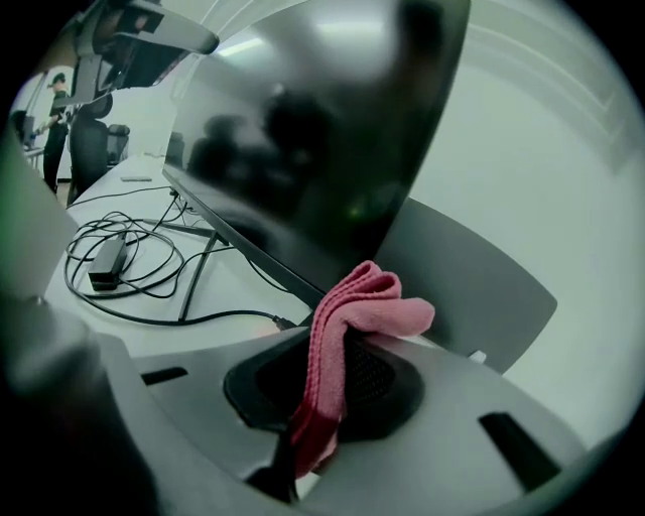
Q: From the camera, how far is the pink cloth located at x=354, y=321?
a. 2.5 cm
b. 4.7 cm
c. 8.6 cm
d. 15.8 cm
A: c
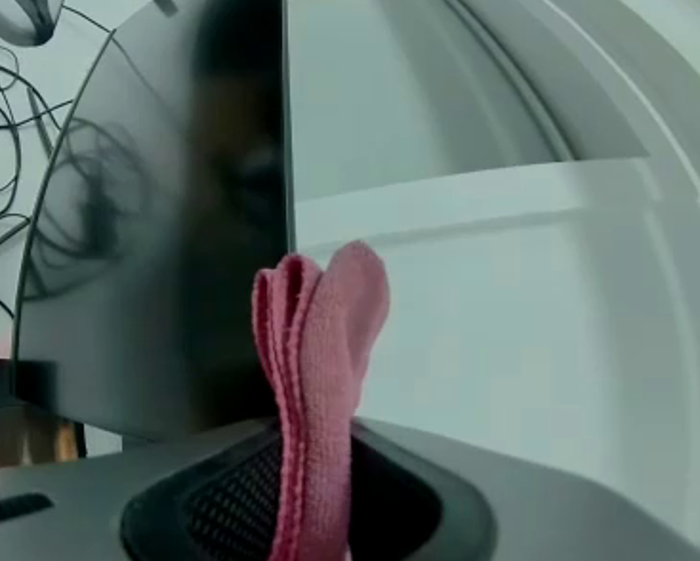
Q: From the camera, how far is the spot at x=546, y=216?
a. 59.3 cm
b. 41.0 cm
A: b
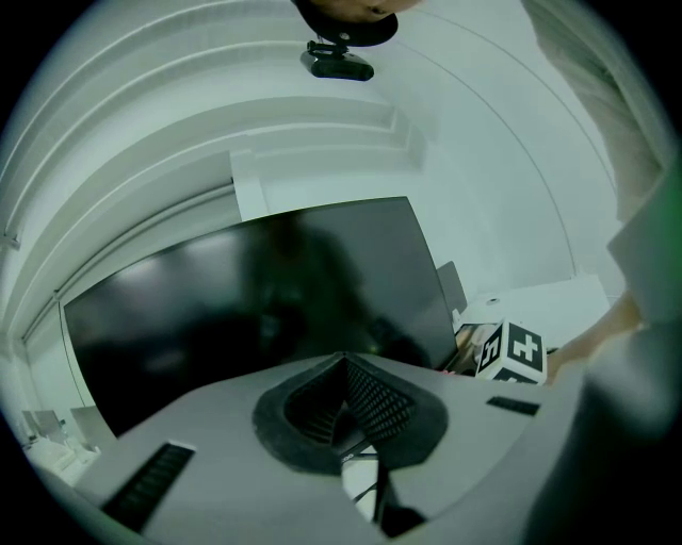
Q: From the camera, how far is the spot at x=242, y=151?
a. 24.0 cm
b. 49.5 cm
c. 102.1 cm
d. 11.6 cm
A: b
